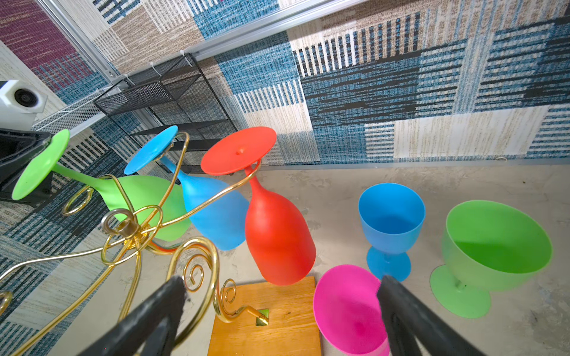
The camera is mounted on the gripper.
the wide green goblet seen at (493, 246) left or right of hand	Right.
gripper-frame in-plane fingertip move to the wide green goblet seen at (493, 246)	Right: 27.9 cm, then down: 10.8 cm.
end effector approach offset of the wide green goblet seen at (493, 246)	13.0 cm.
